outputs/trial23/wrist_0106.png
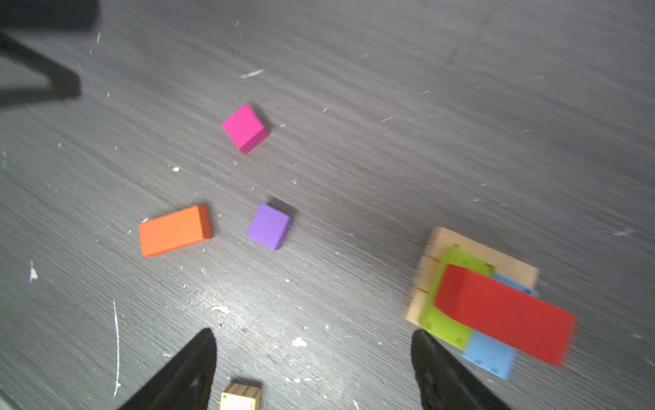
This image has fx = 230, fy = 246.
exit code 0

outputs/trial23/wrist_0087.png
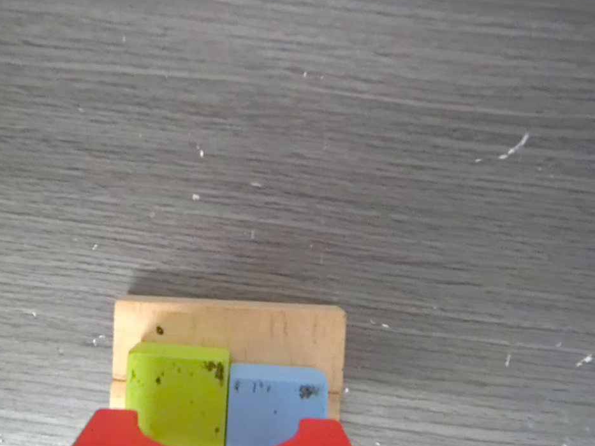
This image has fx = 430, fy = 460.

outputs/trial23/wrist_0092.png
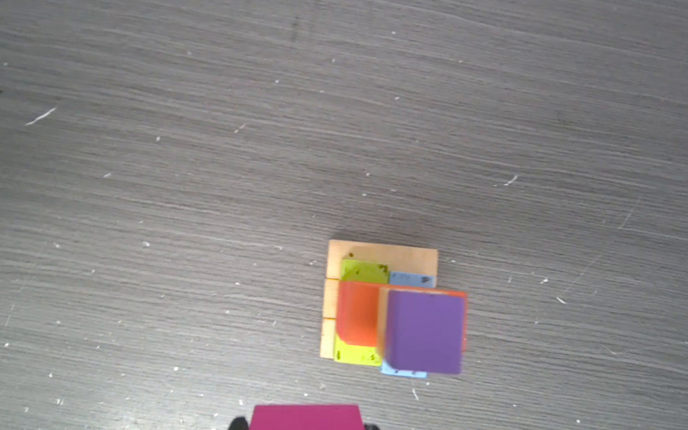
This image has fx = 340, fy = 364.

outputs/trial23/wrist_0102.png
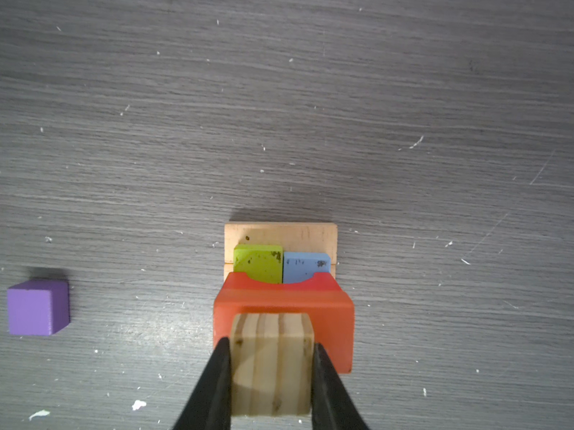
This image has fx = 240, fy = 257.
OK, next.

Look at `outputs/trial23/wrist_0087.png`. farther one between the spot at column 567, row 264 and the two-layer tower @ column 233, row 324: The spot at column 567, row 264
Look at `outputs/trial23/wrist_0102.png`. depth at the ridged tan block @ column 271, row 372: 80 mm
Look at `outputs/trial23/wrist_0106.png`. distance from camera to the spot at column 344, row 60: 221 mm
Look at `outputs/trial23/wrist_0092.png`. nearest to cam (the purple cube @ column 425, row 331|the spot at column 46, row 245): The purple cube @ column 425, row 331
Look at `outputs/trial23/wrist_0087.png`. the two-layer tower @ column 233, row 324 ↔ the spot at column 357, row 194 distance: 60 mm
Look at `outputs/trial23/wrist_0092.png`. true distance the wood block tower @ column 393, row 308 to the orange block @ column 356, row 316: 29 mm
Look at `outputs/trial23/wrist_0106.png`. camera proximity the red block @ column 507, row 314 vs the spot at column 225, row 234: The red block @ column 507, row 314
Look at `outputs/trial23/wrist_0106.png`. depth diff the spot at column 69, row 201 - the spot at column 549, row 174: 34 mm
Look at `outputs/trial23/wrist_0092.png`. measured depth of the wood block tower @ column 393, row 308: 140 mm
